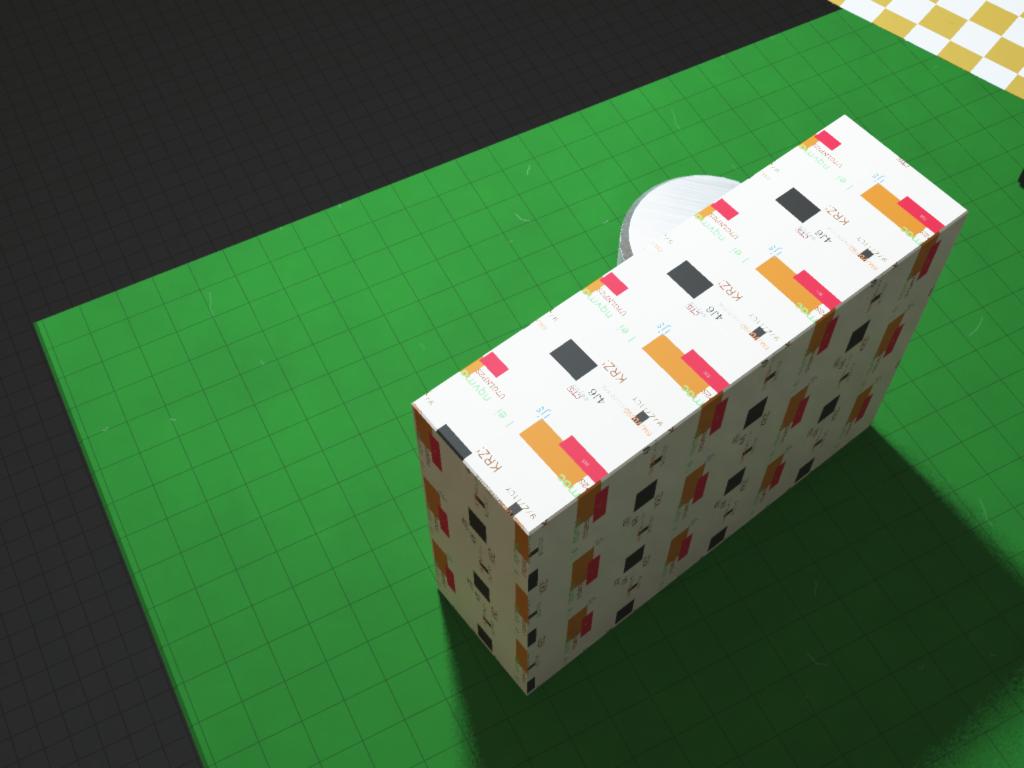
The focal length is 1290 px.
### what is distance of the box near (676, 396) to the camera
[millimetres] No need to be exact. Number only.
434

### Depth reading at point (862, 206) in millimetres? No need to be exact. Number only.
477

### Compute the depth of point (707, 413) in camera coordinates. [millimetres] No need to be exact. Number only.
439

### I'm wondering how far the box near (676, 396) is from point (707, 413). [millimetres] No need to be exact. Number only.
14

